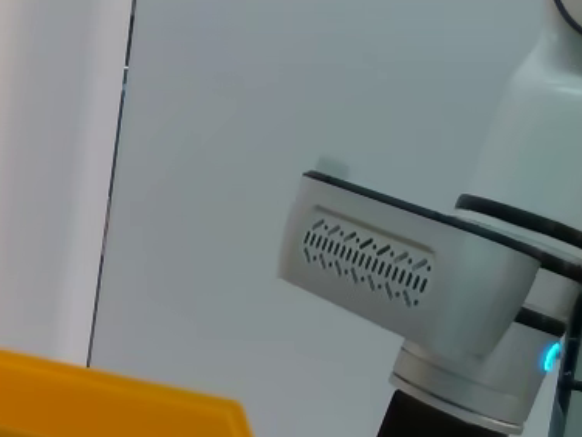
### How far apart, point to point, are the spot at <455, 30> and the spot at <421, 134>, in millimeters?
Around 84 millimeters.

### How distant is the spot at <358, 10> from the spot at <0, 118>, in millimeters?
300 millimeters or so.

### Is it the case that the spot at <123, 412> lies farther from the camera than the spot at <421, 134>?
No.

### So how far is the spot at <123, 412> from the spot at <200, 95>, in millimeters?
367 millimeters or so.

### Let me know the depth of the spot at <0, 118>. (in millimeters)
676 millimeters from the camera.

